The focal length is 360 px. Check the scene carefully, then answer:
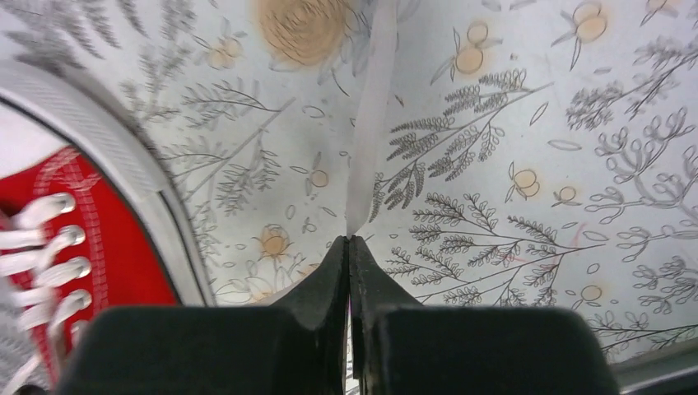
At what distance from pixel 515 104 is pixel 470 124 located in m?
0.021

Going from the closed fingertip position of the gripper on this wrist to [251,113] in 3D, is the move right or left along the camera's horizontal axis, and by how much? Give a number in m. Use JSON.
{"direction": "left", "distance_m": 0.050}

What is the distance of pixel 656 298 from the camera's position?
0.564 ft

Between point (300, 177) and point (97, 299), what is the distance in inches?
4.49

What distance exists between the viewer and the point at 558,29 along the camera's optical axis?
144mm

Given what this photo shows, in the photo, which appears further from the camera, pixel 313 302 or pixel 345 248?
pixel 345 248

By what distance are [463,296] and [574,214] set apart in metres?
0.068

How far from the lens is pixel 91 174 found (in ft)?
0.557

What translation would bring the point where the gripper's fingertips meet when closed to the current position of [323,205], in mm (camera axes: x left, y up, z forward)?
(14, 16, 39)

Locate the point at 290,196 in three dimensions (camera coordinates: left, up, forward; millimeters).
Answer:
(33, 3, 191)

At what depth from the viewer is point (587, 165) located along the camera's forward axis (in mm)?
159

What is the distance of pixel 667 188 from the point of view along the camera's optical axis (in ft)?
0.510

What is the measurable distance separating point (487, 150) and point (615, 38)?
64 millimetres

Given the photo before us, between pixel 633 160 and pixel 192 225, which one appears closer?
pixel 633 160

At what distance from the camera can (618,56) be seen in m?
0.143

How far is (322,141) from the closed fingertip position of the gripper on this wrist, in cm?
5.8

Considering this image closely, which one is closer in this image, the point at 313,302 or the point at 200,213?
the point at 313,302

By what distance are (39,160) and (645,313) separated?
11.93 inches

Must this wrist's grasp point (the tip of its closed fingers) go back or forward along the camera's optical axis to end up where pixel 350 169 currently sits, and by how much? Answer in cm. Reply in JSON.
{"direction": "forward", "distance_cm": 3.0}

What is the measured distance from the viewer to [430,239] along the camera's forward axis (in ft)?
0.604

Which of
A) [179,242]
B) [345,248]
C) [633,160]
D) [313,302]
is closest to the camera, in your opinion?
[313,302]

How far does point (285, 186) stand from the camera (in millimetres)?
190

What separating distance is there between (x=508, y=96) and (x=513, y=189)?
4.3 cm

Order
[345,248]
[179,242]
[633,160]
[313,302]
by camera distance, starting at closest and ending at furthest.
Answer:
[313,302]
[345,248]
[633,160]
[179,242]

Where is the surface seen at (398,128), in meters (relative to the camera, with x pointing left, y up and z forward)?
(-0.022, 0.035, 0.169)

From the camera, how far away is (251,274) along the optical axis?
21.2 cm

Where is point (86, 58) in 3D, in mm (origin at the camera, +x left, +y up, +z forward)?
(142, 76, 188)
